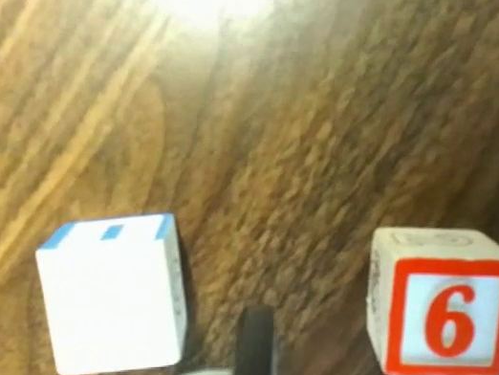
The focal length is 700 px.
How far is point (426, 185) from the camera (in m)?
0.186
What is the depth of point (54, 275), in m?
0.158
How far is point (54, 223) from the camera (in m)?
0.185
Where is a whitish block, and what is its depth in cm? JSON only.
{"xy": [116, 299], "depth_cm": 16.0}
